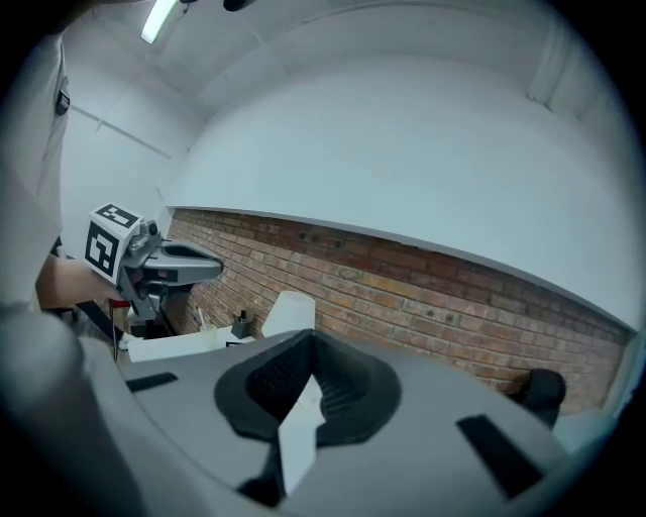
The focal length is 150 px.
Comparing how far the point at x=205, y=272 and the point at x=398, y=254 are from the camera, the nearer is the point at x=205, y=272.
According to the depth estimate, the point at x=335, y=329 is 62 cm from the camera.
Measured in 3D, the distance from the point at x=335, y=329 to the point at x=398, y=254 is 41 cm.
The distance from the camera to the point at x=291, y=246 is 78 cm.
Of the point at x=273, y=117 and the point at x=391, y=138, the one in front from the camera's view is the point at x=391, y=138.
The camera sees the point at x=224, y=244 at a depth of 101 cm.
